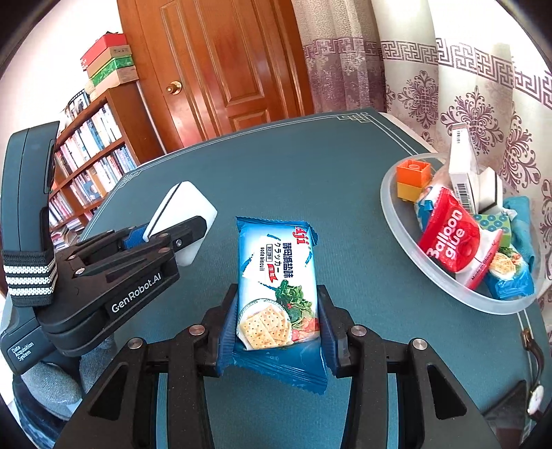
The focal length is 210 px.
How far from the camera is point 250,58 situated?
70.2 cm

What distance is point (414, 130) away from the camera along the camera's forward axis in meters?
0.39

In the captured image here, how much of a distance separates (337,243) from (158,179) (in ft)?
1.39

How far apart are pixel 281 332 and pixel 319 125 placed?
1.448 feet

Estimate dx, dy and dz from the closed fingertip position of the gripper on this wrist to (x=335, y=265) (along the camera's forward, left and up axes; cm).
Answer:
(5.7, -5.2, 0.8)

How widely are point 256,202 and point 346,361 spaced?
23.5 centimetres

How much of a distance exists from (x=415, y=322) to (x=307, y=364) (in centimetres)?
10.5

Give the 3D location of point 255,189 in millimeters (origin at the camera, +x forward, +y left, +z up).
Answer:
(298, 31, 63)

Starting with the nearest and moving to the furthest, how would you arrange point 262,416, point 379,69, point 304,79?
point 262,416 < point 379,69 < point 304,79

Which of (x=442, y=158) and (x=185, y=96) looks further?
(x=185, y=96)

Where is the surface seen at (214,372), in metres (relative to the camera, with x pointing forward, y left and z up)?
(0.062, 0.022, -0.049)

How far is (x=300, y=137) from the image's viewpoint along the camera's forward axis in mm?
388

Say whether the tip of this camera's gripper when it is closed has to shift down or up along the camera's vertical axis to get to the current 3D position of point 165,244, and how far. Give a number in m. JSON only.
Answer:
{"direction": "up", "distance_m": 0.030}

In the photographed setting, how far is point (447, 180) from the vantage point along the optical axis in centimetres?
14.7

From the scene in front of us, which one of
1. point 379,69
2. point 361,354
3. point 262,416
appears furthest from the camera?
point 379,69

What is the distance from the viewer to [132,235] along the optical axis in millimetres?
143

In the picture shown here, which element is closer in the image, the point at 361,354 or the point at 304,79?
the point at 361,354

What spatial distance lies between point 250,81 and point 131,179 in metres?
0.68

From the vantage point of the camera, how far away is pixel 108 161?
846 millimetres

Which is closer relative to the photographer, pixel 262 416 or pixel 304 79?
pixel 262 416

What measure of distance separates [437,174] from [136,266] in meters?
0.27

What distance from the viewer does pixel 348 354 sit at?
0.07 metres

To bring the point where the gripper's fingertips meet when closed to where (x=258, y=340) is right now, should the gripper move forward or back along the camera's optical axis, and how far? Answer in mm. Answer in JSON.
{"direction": "back", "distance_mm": 39}

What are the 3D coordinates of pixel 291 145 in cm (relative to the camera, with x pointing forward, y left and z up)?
(37.1, -2.6, 16.4)

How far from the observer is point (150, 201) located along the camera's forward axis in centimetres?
35.7

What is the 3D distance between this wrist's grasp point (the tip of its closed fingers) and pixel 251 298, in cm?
2.9

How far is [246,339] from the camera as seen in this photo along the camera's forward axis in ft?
0.30
